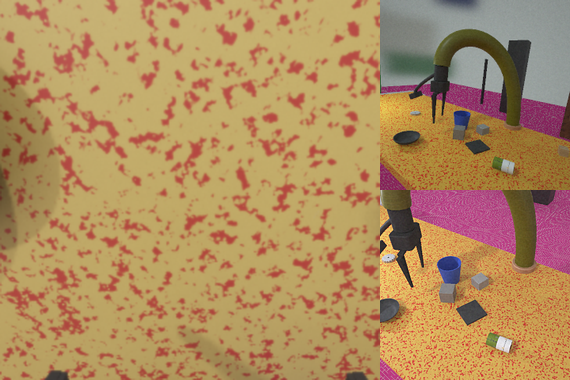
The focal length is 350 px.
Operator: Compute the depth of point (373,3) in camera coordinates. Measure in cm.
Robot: 11.6 cm.
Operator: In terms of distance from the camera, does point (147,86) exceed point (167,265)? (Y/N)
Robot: N.
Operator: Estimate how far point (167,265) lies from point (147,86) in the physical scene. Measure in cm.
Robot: 7.8 cm.
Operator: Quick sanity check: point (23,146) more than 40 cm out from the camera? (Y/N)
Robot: N.
